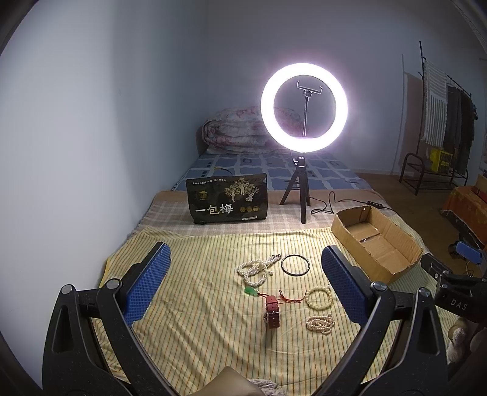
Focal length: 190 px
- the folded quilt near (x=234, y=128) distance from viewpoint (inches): 48.4
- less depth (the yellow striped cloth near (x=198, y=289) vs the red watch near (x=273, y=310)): red watch
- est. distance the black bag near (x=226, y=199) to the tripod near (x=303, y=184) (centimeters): 24.0
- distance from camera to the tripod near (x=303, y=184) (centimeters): 56.8
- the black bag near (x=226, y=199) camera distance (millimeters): 555
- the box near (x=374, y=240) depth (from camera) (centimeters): 44.9
